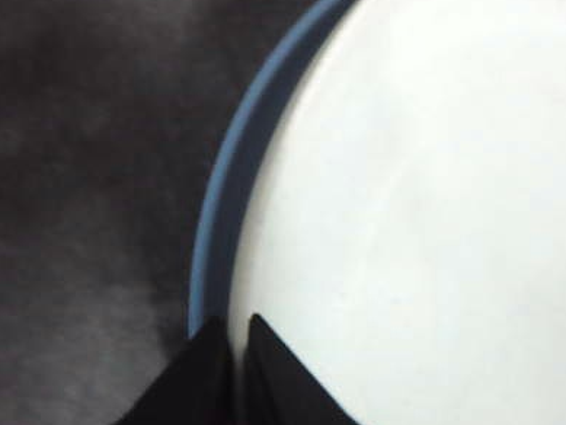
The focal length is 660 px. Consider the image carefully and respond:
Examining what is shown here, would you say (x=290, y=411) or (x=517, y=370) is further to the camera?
(x=517, y=370)

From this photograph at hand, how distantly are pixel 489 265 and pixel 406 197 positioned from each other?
3.0 cm

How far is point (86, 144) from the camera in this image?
15.9cm

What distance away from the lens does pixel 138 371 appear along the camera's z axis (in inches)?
6.43

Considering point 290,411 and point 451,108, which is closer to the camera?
point 290,411

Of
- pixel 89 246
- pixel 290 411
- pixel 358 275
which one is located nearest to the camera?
pixel 290 411

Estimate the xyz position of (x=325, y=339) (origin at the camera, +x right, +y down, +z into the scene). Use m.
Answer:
(0.008, 0.026, 0.135)

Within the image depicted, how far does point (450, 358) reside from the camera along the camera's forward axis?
15.3 cm

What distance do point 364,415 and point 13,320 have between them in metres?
0.082

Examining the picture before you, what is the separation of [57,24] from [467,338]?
0.122 metres

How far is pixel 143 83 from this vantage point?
16.5 centimetres

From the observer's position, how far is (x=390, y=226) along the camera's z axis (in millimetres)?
142

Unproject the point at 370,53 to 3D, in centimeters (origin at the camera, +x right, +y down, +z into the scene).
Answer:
(1.7, -3.2, 13.1)

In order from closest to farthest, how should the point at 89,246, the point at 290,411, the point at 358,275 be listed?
1. the point at 290,411
2. the point at 358,275
3. the point at 89,246

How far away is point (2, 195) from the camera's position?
151 millimetres

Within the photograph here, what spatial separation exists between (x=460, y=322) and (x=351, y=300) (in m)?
0.031

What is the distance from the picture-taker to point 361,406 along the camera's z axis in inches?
5.63

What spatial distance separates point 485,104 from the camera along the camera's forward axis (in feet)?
0.503

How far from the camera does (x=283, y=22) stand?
0.594 ft

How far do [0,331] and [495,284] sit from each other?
115 millimetres

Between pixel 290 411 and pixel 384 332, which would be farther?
pixel 384 332

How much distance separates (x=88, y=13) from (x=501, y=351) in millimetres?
128

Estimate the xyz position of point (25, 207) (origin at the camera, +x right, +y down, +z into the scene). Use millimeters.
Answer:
(-61, -1, 153)
